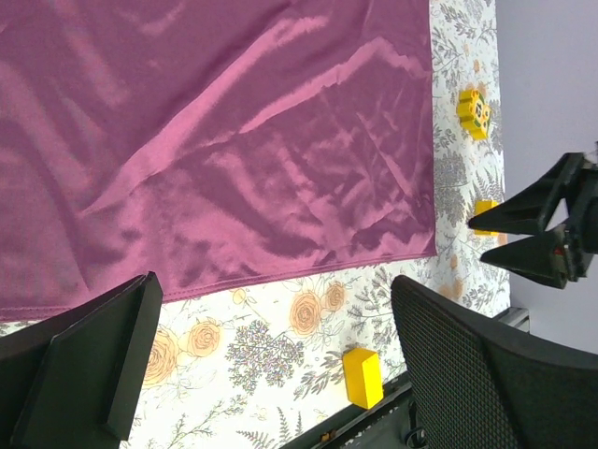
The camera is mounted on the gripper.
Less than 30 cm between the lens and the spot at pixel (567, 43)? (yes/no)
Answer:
no
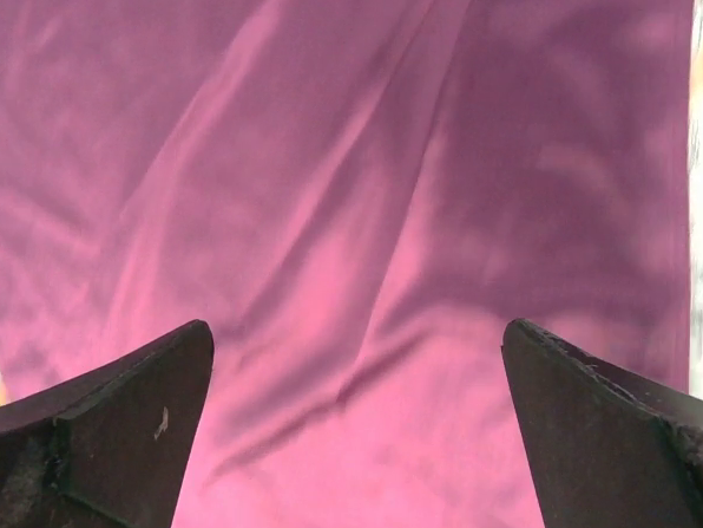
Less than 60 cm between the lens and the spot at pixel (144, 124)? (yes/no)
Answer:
yes
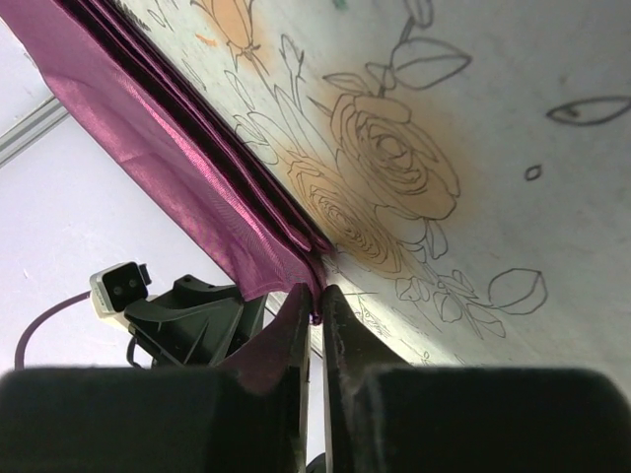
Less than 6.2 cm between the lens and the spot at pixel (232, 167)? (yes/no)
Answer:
no
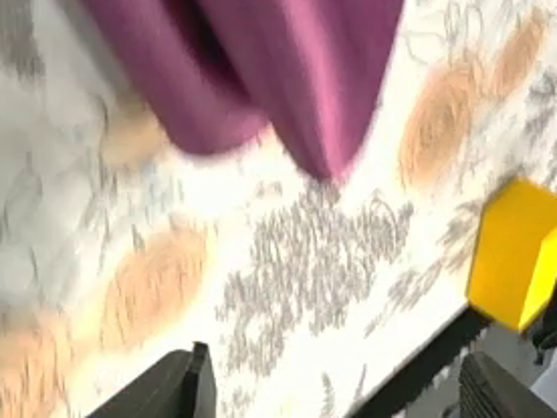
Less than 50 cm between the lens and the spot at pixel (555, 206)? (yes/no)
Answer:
yes
